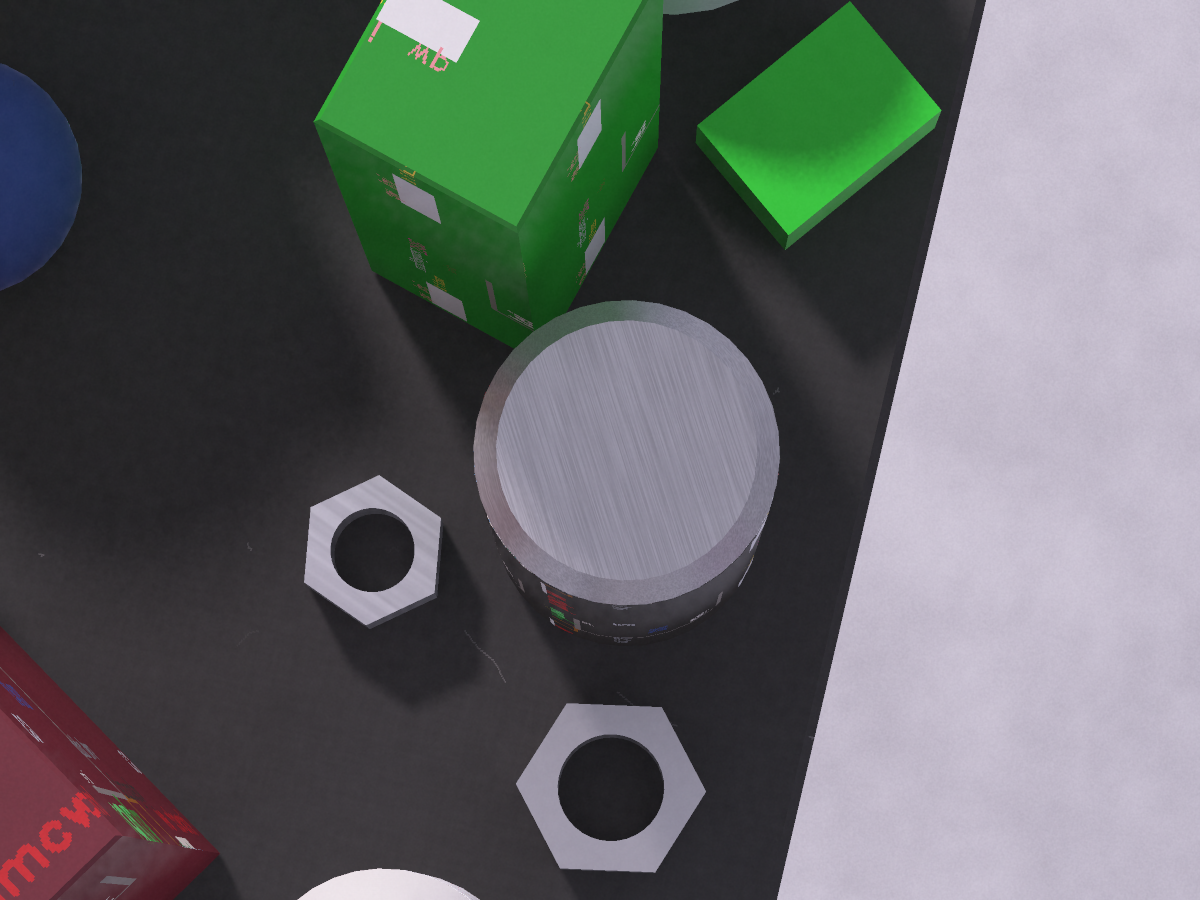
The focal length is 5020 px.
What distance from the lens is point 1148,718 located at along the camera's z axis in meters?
1.613

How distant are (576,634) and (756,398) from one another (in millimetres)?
129

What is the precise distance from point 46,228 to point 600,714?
0.468 ft

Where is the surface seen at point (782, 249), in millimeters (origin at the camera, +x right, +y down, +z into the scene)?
(36, -40, 1002)

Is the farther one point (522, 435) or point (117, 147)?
point (117, 147)

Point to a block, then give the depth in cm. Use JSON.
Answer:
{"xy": [817, 125], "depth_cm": 98.2}

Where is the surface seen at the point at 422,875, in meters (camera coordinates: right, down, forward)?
(-0.032, 0.076, 0.897)

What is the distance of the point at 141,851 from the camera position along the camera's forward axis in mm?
848

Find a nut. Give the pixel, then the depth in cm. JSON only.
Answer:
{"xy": [351, 509], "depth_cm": 98.4}

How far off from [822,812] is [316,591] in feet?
2.109

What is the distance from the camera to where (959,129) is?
5.352ft

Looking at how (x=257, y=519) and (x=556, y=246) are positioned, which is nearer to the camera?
(x=556, y=246)

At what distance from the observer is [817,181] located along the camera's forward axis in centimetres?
98.1

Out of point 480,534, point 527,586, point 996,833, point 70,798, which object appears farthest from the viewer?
point 996,833

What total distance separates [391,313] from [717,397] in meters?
0.151

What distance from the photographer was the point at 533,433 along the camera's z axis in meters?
0.864

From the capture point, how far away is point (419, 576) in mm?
982

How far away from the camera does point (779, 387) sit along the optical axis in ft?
3.278

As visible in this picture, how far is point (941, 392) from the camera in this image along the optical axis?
1.623 metres
